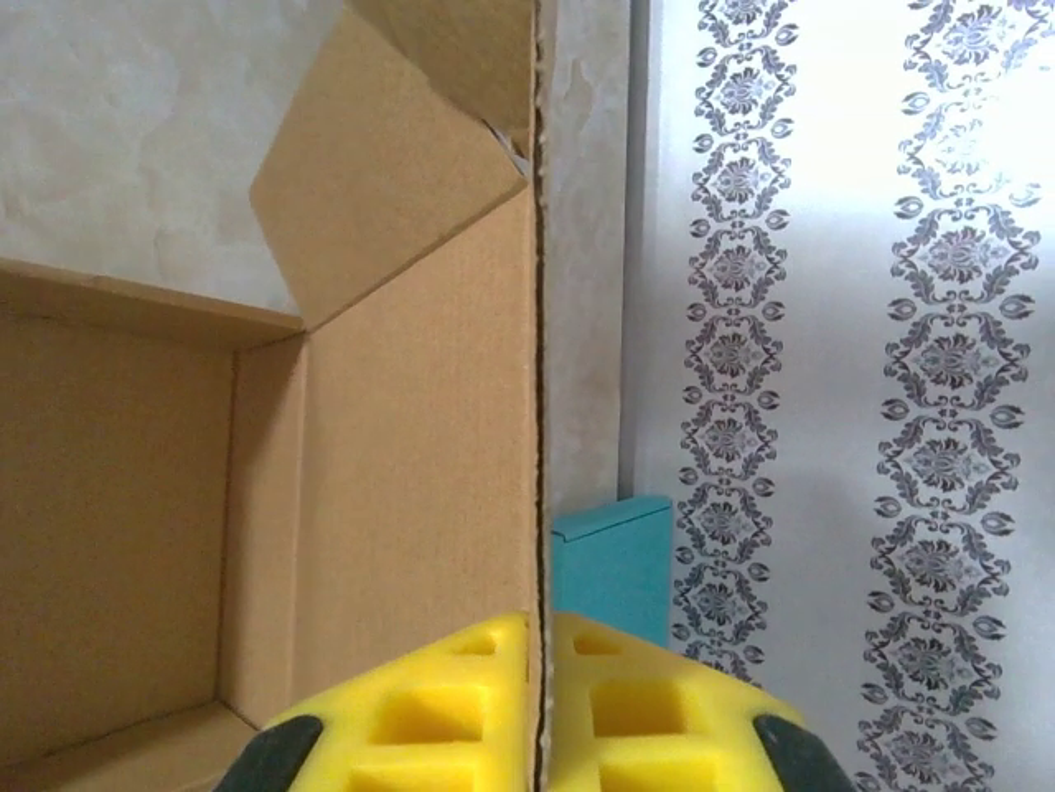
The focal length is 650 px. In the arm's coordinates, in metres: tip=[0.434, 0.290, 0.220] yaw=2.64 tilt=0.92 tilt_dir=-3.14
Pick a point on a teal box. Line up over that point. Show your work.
Teal box: at (610, 548)
Spot straight below the gripper: (103, 490)
Error right in the picture ≈ 0.288 m
Error up in the picture ≈ -0.077 m
Picture right, in the arm's axes = (cos(yaw), sin(yaw)) = (cos(2.64), sin(2.64)) = (-0.877, 0.481)
Picture up, in the arm's axes = (-sin(yaw), cos(yaw)) = (-0.481, -0.877)
Move = error right × picture right + error up × picture up = 0.288 × (-0.877, 0.481) + (-0.077) × (-0.481, -0.877) = (-0.216, 0.206) m
Goal = tip + move = (0.434, 0.290) + (-0.216, 0.206) = (0.218, 0.496) m
Distance to move = √((-0.216)² + 0.206²) = 0.298 m
Lined up to begin with (within 0.02 m)? 0.298 ≥ 0.02, so no
